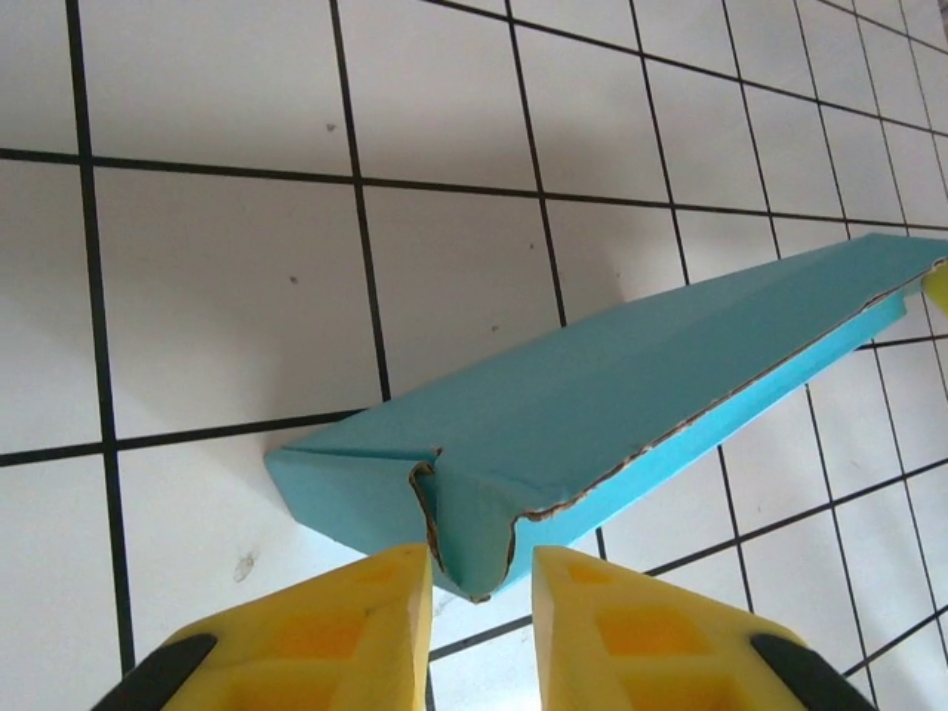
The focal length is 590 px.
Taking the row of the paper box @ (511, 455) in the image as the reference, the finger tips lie below it.
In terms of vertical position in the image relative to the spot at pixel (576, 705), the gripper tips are further up.
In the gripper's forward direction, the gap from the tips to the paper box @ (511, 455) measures 0.022 m.
